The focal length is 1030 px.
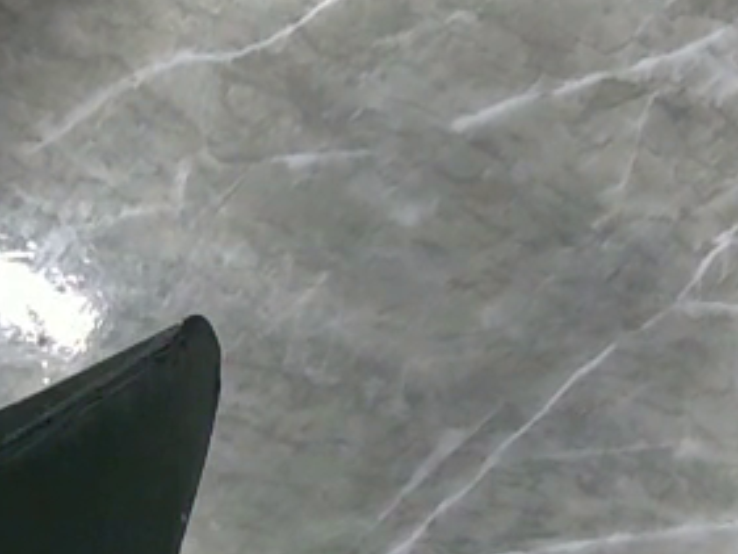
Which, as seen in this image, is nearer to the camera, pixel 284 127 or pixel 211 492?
pixel 284 127

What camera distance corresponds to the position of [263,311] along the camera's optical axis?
27.7 centimetres

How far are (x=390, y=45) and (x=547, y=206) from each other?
0.198 feet

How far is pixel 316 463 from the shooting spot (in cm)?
28.9

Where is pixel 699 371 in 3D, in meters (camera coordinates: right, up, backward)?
(0.097, -0.028, -0.294)

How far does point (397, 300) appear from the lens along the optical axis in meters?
0.280

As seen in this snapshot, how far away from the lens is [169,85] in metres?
0.262

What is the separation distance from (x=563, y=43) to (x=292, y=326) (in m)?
0.104

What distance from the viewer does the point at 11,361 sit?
0.900 ft

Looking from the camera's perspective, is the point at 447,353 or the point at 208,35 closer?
the point at 208,35

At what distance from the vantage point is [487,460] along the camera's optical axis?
0.963 ft

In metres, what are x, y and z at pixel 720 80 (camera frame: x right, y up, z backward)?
(0.098, 0.055, -0.274)

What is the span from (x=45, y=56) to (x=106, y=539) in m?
0.165

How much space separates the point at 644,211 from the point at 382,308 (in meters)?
0.078

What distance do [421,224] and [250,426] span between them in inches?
2.76

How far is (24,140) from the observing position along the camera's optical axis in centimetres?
26.2

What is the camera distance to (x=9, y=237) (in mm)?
267

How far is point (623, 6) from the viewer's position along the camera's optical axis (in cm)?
26.7

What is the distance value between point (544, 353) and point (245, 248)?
8.7 cm

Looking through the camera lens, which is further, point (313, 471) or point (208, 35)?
point (313, 471)

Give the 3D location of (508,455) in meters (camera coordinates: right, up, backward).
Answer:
(0.040, -0.051, -0.294)
